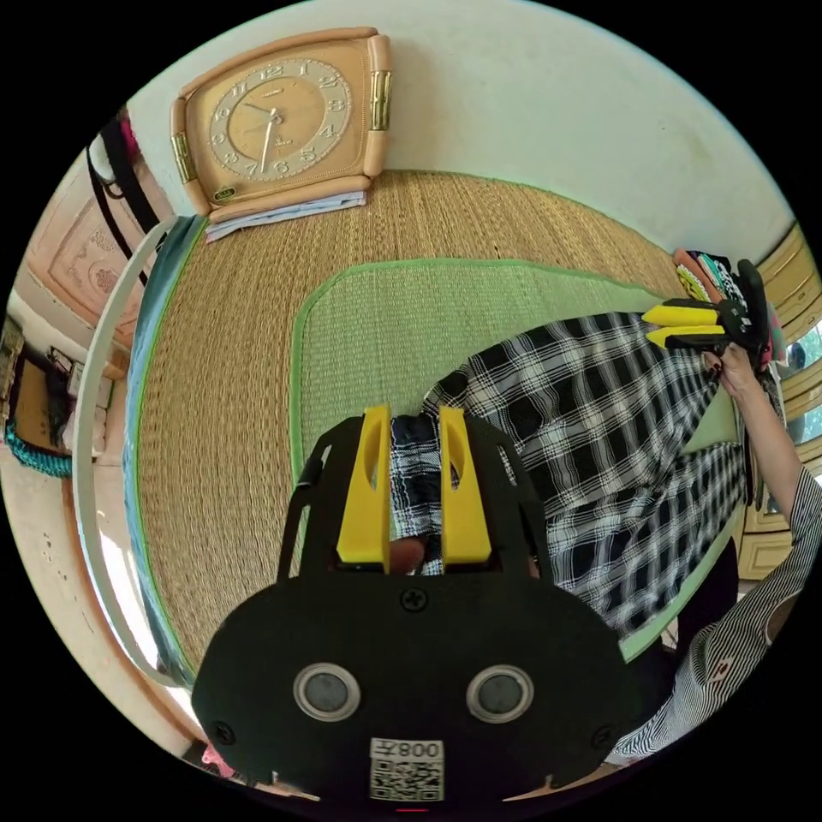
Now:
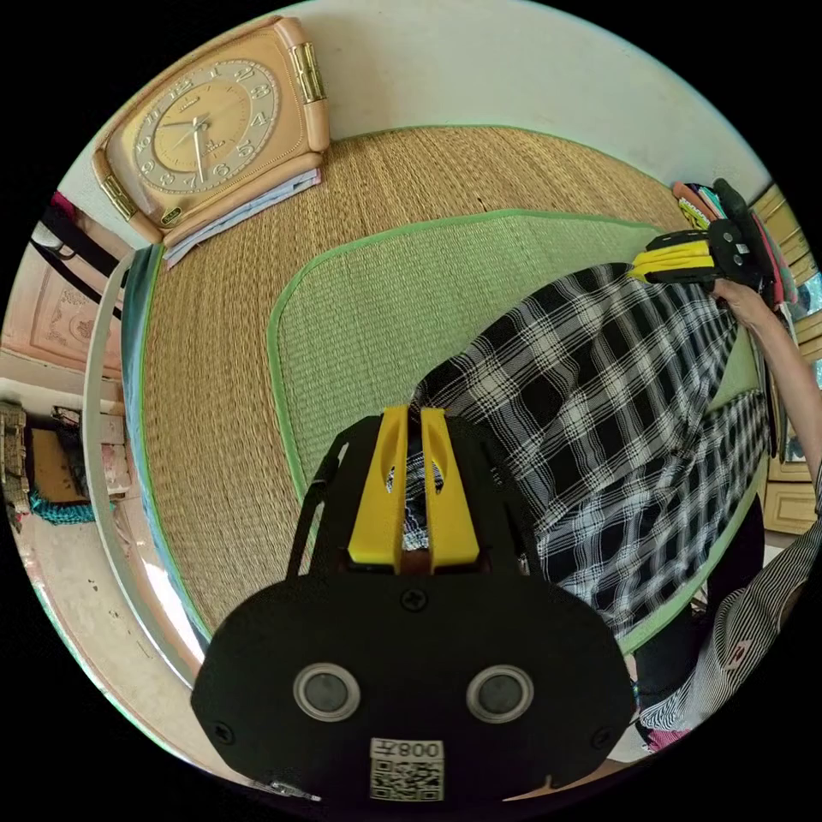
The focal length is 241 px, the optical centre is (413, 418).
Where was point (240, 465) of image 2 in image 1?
[239, 435]
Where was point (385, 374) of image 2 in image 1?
[394, 375]
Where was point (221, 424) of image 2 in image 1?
[229, 392]
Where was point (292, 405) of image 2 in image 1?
[305, 387]
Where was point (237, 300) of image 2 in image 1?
[271, 287]
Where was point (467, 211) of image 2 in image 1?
[484, 255]
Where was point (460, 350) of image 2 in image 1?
[459, 366]
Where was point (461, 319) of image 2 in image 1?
[466, 343]
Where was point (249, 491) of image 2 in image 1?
[242, 461]
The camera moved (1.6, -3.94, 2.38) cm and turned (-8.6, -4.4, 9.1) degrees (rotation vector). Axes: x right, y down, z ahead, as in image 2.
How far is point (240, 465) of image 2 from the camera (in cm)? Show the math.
In image 1: (239, 435)
Lens distortion: too large to triangulate
Estimated depth ≈ 22.1 cm
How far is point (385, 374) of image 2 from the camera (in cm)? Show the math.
In image 1: (394, 375)
Lens distortion: small
Without the rotation = (394, 375) rotated by (8.6, 4.4, -9.1) degrees = (402, 339)
Disparity in y = 339 - 374 = -35 px
Pixels from centre = 339 - 418 = -79 px
Depth = (focal length * move down - pixels from centre * move ahead) / disparity = (241 * (-3.94) - (-79) * 2.38) / (-35) = (-949.54 - (-188.02)) / (-35) = -761.52 / (-35) = 21.8 cm
